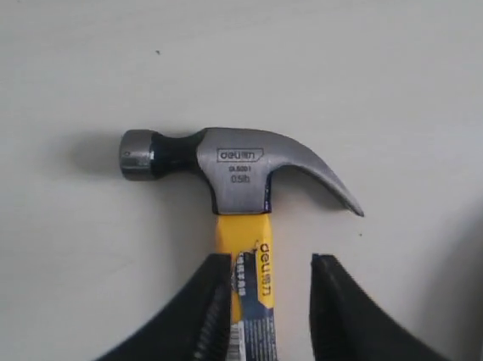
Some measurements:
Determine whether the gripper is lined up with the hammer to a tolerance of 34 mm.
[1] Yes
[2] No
[1] Yes

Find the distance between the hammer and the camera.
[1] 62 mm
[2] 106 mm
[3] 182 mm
[3] 182 mm

